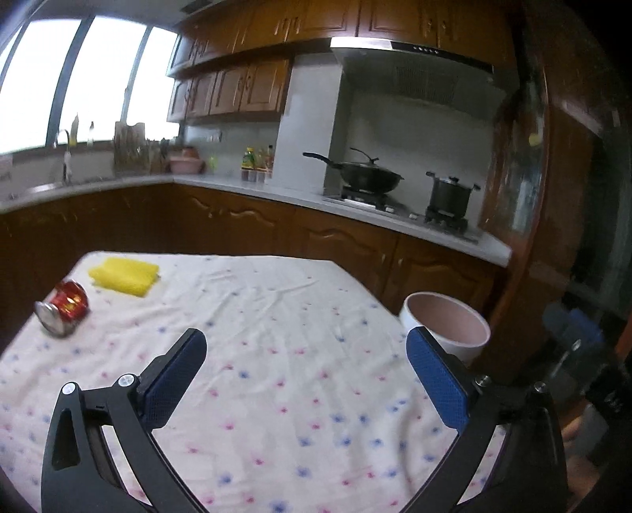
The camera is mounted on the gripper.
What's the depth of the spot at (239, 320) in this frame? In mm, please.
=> 350
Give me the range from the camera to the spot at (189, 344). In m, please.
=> 0.089
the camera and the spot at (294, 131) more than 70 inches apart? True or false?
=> False
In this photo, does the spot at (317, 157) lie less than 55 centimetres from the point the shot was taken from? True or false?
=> False
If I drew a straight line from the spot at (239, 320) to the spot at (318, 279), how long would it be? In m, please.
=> 0.215
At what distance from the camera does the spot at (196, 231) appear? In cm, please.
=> 128.8
